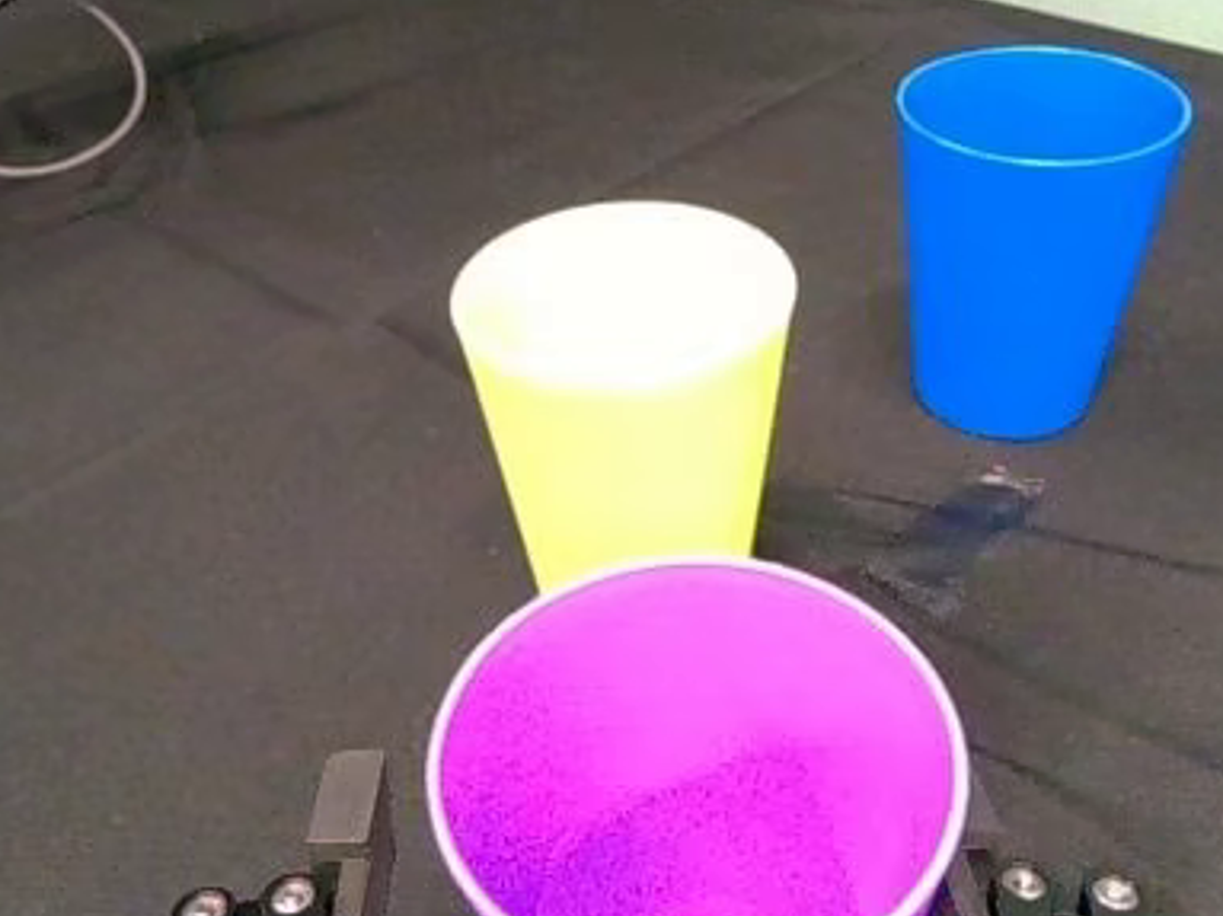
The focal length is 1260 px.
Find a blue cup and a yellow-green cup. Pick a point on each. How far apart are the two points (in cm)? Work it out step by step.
Blue cup: at (1039, 202), depth: about 26.8 cm
Yellow-green cup: at (621, 327), depth: about 26.2 cm
Gap in the image plane: about 9.4 cm
Depth gap = 26.8 - 26.2 = 0.6 cm
Straight-line distance = sqrt(gap in the image plane^2 + depth gap^2) = sqrt(9.4^2 + 0.6^2) = 9.4 cm
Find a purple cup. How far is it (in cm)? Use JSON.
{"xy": [697, 773], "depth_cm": 19.6}
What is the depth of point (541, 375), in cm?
21.1
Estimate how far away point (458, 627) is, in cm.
28.0
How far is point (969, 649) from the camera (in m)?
0.262
